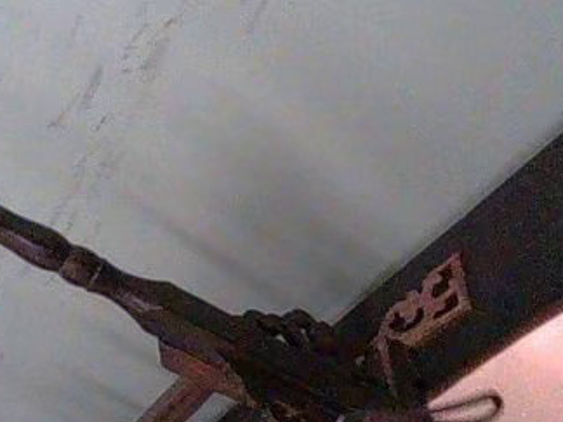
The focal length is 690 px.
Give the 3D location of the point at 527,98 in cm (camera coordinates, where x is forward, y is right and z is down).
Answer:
(31.4, 11.1, -5.0)

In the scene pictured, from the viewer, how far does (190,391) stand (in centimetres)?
25.2

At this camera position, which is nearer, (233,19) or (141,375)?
(233,19)

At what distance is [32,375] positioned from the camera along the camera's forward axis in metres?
0.432

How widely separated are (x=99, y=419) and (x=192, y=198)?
0.207 meters

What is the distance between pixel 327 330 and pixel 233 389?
0.059m

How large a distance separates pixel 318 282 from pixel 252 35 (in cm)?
14.7

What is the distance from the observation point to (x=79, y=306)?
0.393 meters

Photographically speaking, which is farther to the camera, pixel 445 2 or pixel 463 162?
pixel 463 162

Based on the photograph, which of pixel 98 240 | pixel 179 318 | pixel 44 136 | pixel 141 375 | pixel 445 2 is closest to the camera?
pixel 179 318

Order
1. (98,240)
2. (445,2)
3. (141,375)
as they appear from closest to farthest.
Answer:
(445,2) → (98,240) → (141,375)

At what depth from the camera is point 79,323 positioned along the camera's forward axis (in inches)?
15.86

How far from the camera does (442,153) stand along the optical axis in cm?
33.2

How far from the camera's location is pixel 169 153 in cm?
33.1

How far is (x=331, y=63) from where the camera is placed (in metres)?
0.304

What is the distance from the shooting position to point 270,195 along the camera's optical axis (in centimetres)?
34.6

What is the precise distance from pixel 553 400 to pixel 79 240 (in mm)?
245

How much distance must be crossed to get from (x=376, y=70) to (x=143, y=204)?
133mm

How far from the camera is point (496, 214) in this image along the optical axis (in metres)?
0.325

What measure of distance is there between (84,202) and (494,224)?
0.662 ft

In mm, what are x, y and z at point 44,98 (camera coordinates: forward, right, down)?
(312, -106, -50)

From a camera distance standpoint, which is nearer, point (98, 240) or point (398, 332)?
point (398, 332)

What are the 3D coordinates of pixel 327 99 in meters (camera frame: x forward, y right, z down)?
(0.315, 0.021, -0.050)
